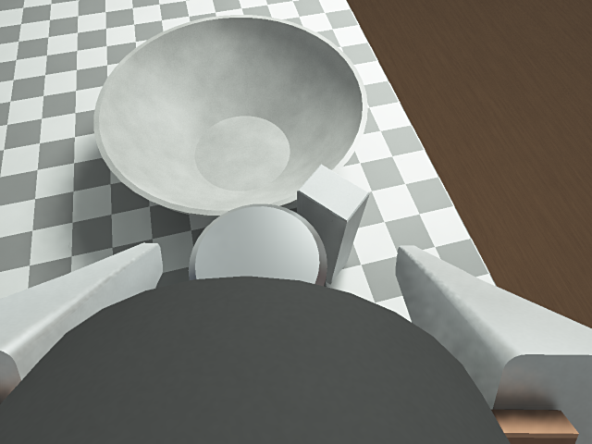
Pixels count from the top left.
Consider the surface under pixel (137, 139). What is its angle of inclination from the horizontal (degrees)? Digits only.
48
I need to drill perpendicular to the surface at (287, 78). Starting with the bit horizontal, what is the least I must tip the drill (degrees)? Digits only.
44
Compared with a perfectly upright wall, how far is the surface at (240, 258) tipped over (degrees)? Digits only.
90
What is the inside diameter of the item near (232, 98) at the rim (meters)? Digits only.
0.206
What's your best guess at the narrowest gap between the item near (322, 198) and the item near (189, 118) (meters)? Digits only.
0.006
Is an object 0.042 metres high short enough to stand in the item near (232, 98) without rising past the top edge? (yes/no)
Yes
